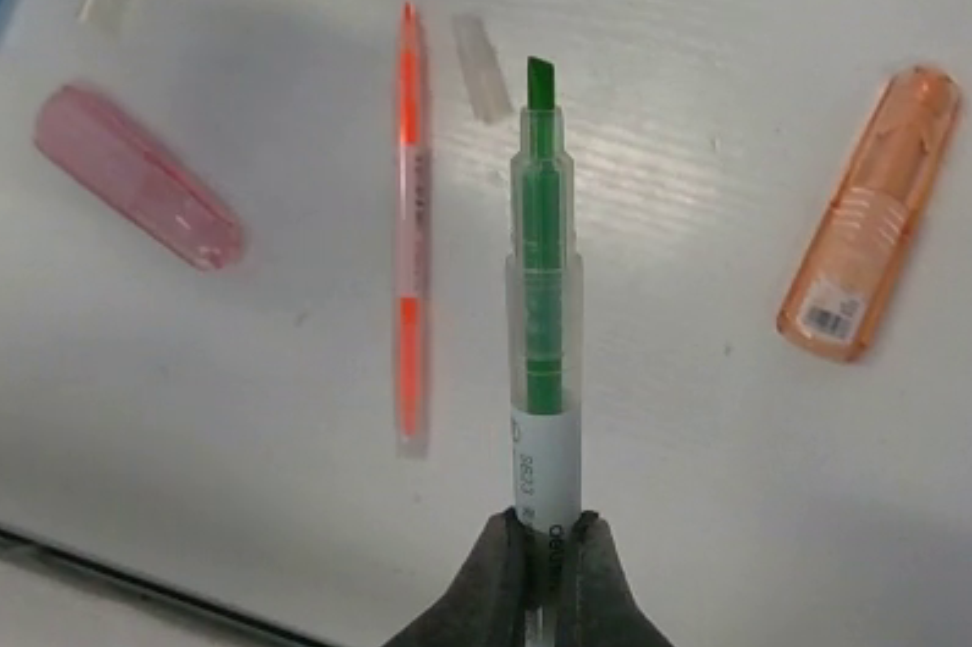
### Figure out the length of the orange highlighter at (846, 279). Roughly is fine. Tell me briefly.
Estimated 8 cm.

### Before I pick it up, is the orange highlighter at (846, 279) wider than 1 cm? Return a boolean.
true

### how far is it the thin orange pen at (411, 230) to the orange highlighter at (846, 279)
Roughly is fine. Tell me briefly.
About 14 cm.

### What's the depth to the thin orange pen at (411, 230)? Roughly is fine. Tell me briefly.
Depth: 31 cm.

